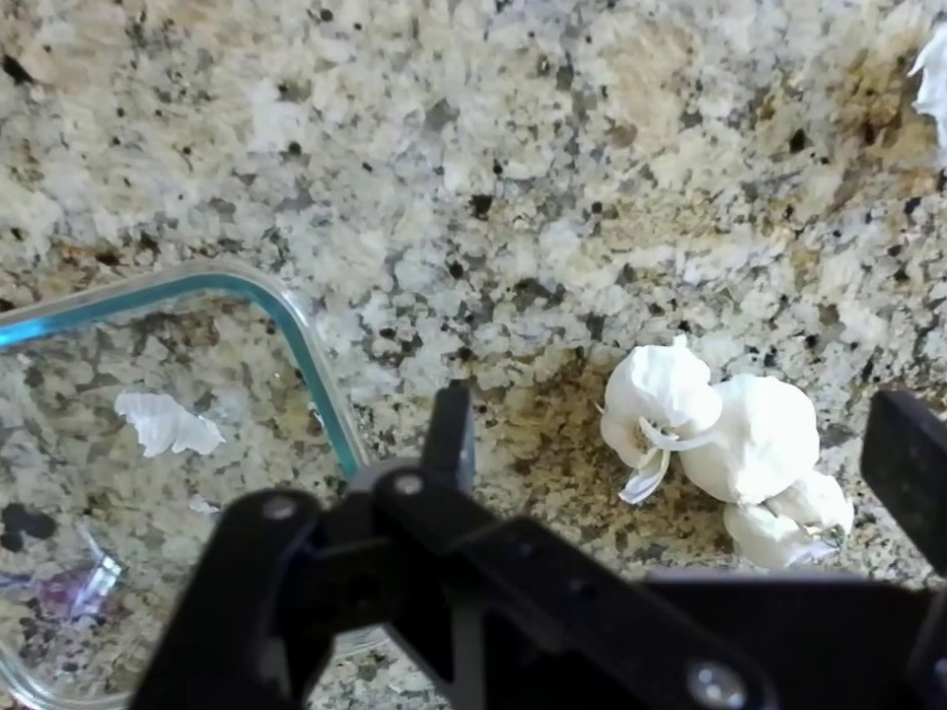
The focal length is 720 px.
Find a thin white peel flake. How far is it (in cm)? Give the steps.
Pixel: (167, 425)
Endpoints: (170, 395), (170, 450)
Apparent span = 450 - 395 = 55 px
True span ≈ 2.5 cm
Distance = focal length × true span / apparent span = 720 × 2.5 / 55 = 32.7 cm
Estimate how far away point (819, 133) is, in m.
0.286
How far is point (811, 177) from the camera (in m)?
0.293
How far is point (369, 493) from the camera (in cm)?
11.4
